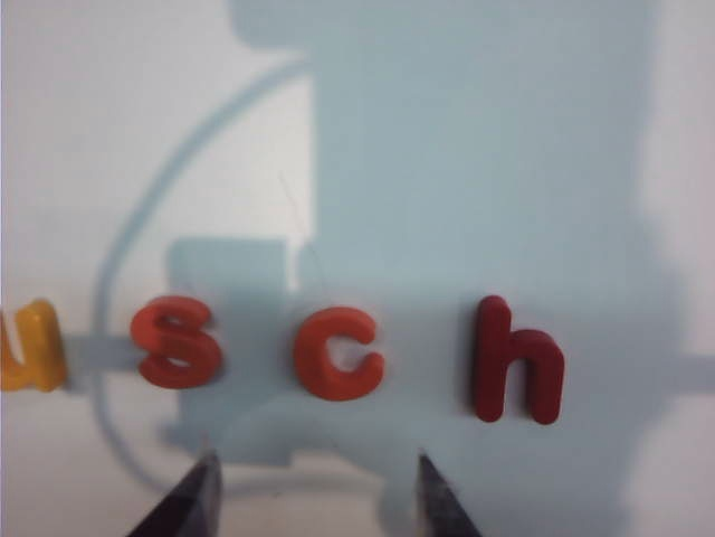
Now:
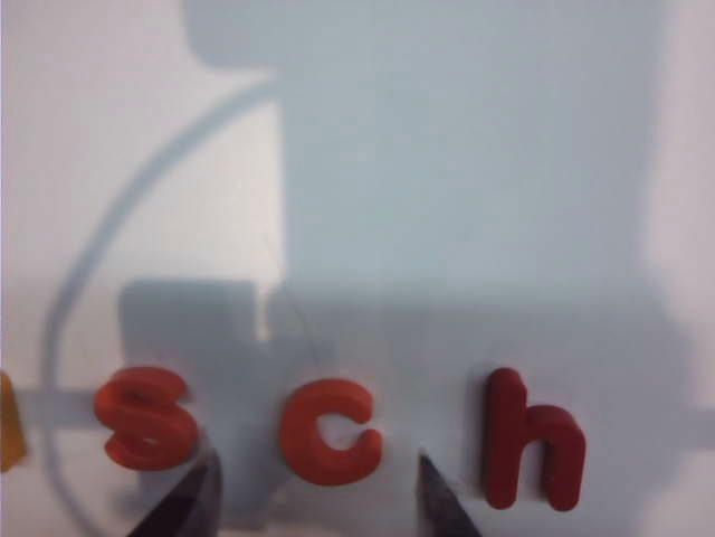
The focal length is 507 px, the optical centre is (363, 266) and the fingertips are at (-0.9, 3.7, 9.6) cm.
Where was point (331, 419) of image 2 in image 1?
[339, 340]
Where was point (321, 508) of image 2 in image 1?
[330, 423]
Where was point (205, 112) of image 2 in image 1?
[243, 84]
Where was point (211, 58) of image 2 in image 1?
[253, 40]
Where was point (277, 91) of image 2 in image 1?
[307, 67]
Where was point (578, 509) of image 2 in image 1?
[559, 423]
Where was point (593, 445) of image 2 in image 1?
[572, 364]
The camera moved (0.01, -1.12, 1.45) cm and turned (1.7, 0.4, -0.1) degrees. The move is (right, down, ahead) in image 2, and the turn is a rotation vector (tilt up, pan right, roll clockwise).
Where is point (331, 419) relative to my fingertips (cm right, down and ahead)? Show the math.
Same point in image 1: (339, 340)
Lens distortion: small
With the camera's turn undone = (339, 340) rotated by (-1.7, -0.4, 0.1) degrees = (335, 355)
Parallax in y = 355 - 419 = -64 px
Pixels from centre = 355 - 266 = 89 px
Depth = (focal length · move down - pixels from centre · move ahead) / parallax = (507 · (-1.12) - 89 · 1.45) / (-64) = (-567.84 - 129.05) / (-64) = -696.89 / (-64) = 10.9 cm
Right of the camera = (x - centre x) · depth / focal length = (331 - 363) · 10.9 / 507 = -0.7 cm
Down from the camera = (y - centre y) · depth / focal length = (419 - 266) · 10.9 / 507 = 3.3 cm
Offset = (right, down, depth) - fingertips = (-0.7, 3.3, 10.9) - (-0.9, 3.7, 9.6) = (0.2, -0.4, 1.3) cm
If I closed now, would that point be between the fingertips? maybe
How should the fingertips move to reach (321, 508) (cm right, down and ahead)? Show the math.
Same point in image 1: (330, 423)
Lens distortion: small
With the camera's turn undone = (330, 423) rotated by (-1.7, -0.4, 0.1) degrees = (326, 440)
Parallax in y = 440 - 508 = -68 px
Pixels from centre = 440 - 266 = 174 px
Depth = (focal length · move down - pixels from centre · move ahead) / parallax = (507 · (-1.12) - 174 · 1.45) / (-68) = (-567.84 - 252.3) / (-68) = -820.14 / (-68) = 12.1 cm
Right of the camera = (x - centre x) · depth / focal length = (321 - 363) · 12.1 / 507 = -1.0 cm
Down from the camera = (y - centre y) · depth / focal length = (508 - 266) · 12.1 / 507 = 5.8 cm
Offset = (right, down, depth) - fingertips = (-1.0, 5.8, 12.1) - (-0.9, 3.7, 9.6) = (-0.1, 2.1, 2.5) cm
If I closed now, would that point be between the fingertips? no
